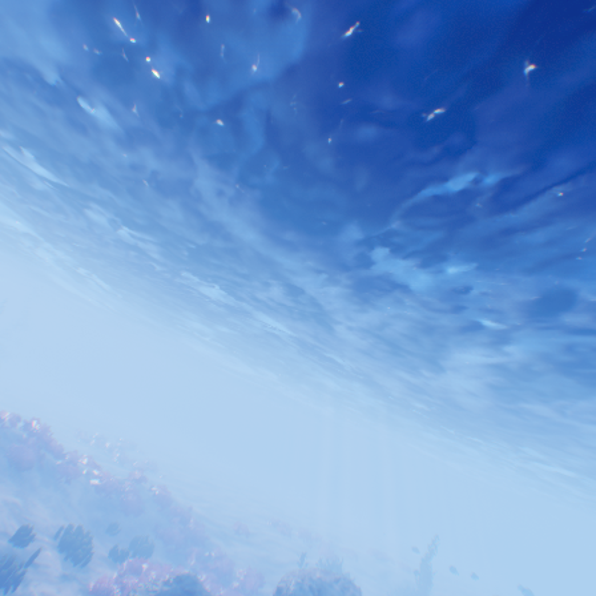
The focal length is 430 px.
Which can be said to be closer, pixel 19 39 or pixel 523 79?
pixel 523 79

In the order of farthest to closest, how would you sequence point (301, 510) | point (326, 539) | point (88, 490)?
point (301, 510), point (326, 539), point (88, 490)

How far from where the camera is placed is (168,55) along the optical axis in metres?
8.68

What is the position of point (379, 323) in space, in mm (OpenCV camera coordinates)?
(3616, 1163, 18945)

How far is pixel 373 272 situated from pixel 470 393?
13.3 meters

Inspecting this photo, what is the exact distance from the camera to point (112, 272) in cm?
3131

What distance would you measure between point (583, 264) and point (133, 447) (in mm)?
41529

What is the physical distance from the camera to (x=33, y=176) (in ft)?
60.9

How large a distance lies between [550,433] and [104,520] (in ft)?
81.6

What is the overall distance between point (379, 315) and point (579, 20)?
1328 centimetres

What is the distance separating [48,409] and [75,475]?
27.7 m

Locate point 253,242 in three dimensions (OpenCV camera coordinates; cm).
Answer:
(-169, -206, 1597)

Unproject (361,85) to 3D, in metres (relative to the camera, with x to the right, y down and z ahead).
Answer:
(1.11, -3.75, 7.58)

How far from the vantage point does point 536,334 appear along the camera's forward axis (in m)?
14.0

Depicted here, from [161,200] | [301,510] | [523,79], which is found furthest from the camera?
[301,510]

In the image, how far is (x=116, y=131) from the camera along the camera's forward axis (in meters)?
12.3

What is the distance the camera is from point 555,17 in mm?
5493

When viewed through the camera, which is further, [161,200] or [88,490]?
[88,490]

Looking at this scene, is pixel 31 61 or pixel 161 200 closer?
pixel 31 61

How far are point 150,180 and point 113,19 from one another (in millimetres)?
6383

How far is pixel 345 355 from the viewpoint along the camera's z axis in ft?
89.2

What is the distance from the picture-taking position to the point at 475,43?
6153 mm

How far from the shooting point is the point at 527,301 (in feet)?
40.2
